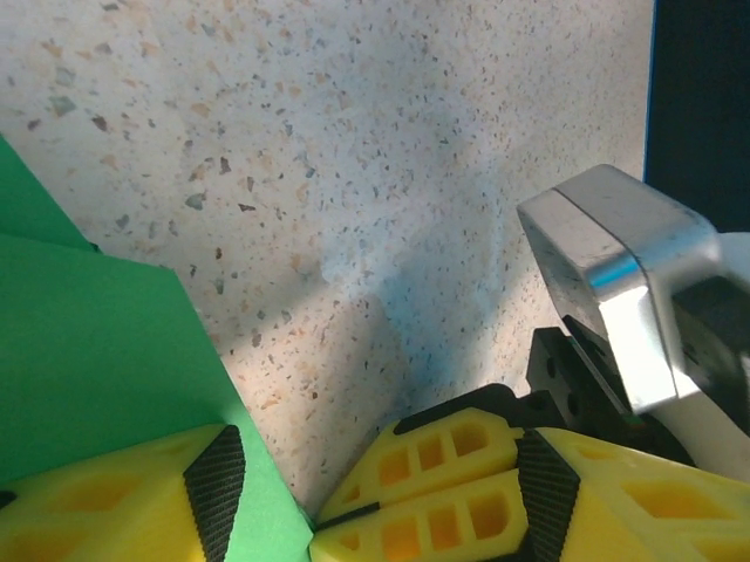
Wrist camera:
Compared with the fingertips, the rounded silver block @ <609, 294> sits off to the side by 4.1 cm to the right.
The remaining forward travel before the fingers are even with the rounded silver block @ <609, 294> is 0.6 cm.
